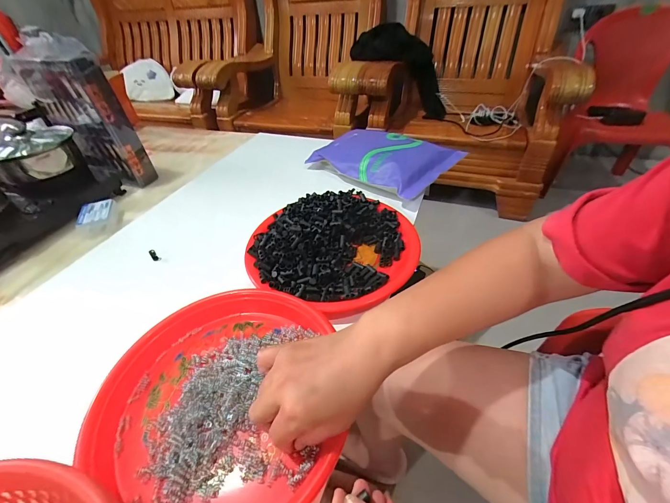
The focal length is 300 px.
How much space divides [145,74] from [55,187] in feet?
5.731

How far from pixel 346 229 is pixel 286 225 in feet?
0.313

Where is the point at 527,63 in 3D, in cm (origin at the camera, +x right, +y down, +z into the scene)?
(89.6, -87.2, 141.9)

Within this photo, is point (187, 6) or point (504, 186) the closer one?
point (504, 186)

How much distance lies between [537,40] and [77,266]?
69.94 inches

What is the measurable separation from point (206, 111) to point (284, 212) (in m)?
1.391

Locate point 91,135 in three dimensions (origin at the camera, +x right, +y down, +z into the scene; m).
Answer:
(-0.553, -0.264, 0.693)

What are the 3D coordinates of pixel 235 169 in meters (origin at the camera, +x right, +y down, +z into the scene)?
(-0.261, -0.214, 0.801)

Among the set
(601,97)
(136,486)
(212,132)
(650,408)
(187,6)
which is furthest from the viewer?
(187,6)

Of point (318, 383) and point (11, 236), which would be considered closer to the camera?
point (318, 383)

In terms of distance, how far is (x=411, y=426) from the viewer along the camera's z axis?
0.381 meters

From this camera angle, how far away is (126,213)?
663mm

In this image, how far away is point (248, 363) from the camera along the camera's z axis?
34.0 cm

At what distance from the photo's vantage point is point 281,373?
255mm

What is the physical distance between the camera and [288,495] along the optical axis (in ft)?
0.848

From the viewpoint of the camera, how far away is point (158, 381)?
13.58 inches

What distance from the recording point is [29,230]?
0.584m

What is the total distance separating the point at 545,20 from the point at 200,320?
1.616 meters

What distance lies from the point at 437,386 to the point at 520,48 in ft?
5.241

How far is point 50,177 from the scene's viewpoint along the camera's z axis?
2.151 feet

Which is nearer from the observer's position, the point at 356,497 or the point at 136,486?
the point at 356,497

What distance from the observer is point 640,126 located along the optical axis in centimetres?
119.1

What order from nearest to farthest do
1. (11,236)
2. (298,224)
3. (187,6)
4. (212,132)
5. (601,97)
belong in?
(298,224)
(11,236)
(212,132)
(601,97)
(187,6)
